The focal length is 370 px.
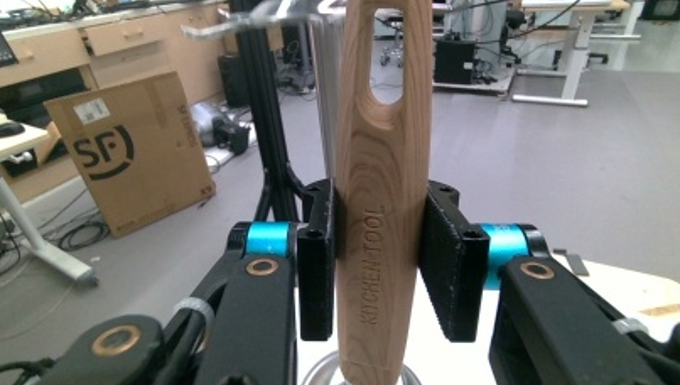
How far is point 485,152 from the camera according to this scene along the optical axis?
2.135 meters

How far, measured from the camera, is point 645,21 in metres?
4.611

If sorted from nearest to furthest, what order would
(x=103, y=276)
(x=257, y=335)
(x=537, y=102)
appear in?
(x=257, y=335)
(x=103, y=276)
(x=537, y=102)

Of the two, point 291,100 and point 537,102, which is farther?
point 291,100

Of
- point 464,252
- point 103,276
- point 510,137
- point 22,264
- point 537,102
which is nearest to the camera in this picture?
point 464,252

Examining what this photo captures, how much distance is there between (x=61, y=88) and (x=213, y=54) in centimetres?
115.3

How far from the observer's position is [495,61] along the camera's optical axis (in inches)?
119.28

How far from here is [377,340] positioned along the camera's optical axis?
0.115 m

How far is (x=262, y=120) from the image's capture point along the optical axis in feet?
4.224

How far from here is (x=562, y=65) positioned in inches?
128.08

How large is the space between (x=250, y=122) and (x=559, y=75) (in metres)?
2.648

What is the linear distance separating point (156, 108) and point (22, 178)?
1.069m

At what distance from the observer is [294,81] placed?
347.7cm

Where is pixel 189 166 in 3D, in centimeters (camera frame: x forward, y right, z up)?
(181.3, -74.3, 12.9)

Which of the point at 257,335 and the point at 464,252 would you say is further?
the point at 464,252

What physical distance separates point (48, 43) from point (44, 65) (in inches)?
4.76

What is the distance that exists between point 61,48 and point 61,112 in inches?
39.12

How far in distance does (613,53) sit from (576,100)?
5.331 feet

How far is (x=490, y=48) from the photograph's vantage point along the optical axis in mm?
2955

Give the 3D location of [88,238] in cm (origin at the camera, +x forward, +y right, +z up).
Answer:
(171.9, -118.6, -21.9)

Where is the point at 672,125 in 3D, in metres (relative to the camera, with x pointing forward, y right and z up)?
(2.241, 2.055, 0.412)

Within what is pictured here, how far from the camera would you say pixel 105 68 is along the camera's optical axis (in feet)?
7.411
